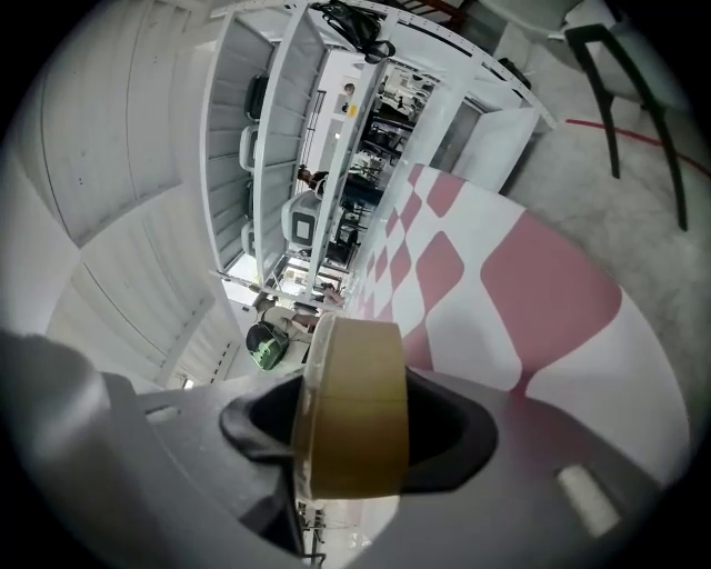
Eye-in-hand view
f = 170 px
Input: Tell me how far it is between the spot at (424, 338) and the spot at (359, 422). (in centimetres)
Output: about 10 centimeters
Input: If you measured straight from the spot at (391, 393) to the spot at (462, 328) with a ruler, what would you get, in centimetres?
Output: about 7 centimeters
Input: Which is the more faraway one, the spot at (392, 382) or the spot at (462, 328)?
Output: the spot at (462, 328)
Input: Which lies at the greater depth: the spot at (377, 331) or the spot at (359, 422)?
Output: the spot at (377, 331)
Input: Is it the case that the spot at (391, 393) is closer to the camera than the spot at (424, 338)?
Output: yes
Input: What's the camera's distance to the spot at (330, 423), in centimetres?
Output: about 6 centimeters
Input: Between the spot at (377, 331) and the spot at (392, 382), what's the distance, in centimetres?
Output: about 3 centimeters
